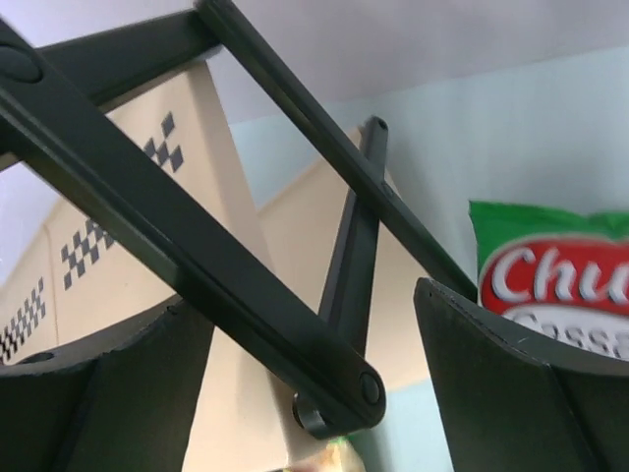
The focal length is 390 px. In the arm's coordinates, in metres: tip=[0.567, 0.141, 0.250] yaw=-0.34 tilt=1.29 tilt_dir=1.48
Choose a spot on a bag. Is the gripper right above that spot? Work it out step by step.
Bag: pixel (553, 265)
Going straight down, the gripper lands at: (315, 281)
Offset right in the picture: about 0.056 m
Offset up in the picture: about 0.025 m
Picture right, in the arm's axes = (cos(yaw), sin(yaw)) = (cos(-0.34), sin(-0.34)) = (0.943, -0.333)
Picture up, in the arm's axes = (-sin(yaw), cos(yaw)) = (0.333, 0.943)
Move = offset right * picture right + offset up * picture up = 0.056 * (0.943, -0.333) + 0.025 * (0.333, 0.943) = (0.061, 0.005) m
Target = tip + move = (0.567, 0.141) + (0.061, 0.005) = (0.628, 0.146) m
Distance to move = sqrt(0.061^2 + 0.005^2) = 0.061 m
Lined up (within 0.02 m)? 0.061 >= 0.02, so no
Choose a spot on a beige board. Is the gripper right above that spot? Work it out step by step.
Beige board: pixel (246, 432)
Going straight down, the gripper lands at: (315, 281)
Offset right in the picture: about -0.032 m
Offset up in the picture: about -0.056 m
Picture right, in the arm's axes = (cos(yaw), sin(yaw)) = (cos(-0.34), sin(-0.34)) = (0.943, -0.333)
Picture up, in the arm's axes = (-sin(yaw), cos(yaw)) = (0.333, 0.943)
Move = offset right * picture right + offset up * picture up = -0.032 * (0.943, -0.333) + (-0.056) * (0.333, 0.943) = (-0.049, -0.042) m
Target = tip + move = (0.567, 0.141) + (-0.049, -0.042) = (0.518, 0.099) m
Distance to move = sqrt((-0.049)^2 + (-0.042)^2) = 0.065 m
Lined up (within 0.02 m)? 0.065 >= 0.02, so no
